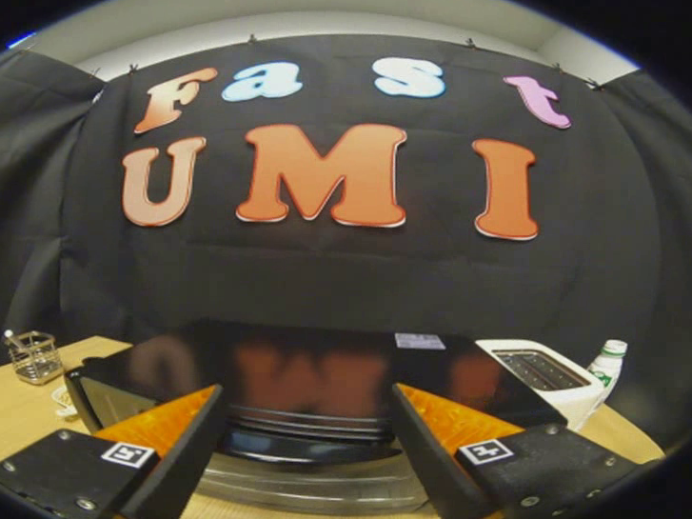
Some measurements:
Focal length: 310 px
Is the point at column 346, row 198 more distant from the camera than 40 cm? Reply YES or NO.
YES
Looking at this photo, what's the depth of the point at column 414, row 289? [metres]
Maybe 0.716 m.
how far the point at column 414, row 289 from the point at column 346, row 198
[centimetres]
About 29.0 cm apart.
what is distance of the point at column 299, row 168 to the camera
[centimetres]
Around 73.3 cm.
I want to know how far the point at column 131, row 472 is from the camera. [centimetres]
5.2 cm from the camera.
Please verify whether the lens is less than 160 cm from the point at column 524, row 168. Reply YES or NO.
YES
